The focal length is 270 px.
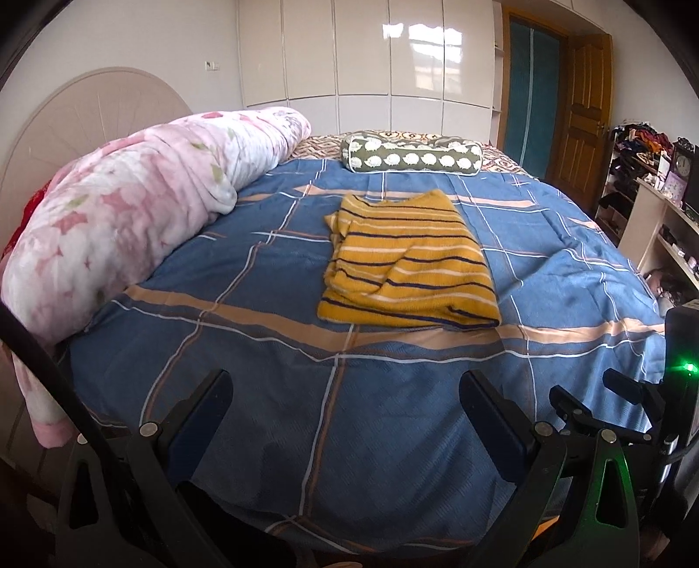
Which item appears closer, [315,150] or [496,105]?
[315,150]

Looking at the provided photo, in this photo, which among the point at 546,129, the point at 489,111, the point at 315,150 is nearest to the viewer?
the point at 315,150

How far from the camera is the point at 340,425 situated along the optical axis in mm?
201

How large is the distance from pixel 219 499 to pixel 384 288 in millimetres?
260

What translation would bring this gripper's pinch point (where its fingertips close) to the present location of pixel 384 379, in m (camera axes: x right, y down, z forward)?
(0.034, 0.043, 0.103)

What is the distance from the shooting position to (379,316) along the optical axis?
0.932ft

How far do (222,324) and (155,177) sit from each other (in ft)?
0.950

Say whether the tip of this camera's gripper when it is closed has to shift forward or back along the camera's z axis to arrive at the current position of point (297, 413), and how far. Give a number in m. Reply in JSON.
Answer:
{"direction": "forward", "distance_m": 0.076}

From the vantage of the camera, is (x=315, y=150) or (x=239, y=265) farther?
(x=315, y=150)

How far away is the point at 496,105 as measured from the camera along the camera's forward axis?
5.867ft

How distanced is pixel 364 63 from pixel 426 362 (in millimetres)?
2230

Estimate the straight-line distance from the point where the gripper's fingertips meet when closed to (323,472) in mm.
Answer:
112

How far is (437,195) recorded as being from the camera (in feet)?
1.479

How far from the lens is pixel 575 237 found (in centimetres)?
41.3

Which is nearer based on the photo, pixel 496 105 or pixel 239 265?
pixel 239 265

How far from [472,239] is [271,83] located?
2263 mm

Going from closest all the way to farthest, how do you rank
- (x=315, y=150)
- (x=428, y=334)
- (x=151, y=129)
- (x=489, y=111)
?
(x=428, y=334), (x=151, y=129), (x=315, y=150), (x=489, y=111)

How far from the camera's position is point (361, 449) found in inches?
7.33

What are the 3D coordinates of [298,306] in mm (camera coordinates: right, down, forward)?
(-59, 15, 316)

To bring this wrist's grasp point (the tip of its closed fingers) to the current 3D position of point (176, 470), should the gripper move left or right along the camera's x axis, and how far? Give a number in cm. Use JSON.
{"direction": "left", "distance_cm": 5.0}

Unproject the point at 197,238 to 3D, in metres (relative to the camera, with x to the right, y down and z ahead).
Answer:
(-0.273, -0.101, 0.428)

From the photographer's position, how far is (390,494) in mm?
159

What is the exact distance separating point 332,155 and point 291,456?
0.983m

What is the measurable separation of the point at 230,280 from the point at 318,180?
16.03 inches

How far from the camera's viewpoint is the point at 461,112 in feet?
5.474

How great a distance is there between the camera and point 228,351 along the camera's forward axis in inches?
10.10

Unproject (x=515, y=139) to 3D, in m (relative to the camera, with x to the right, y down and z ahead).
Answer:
(1.942, -1.784, 2.285)
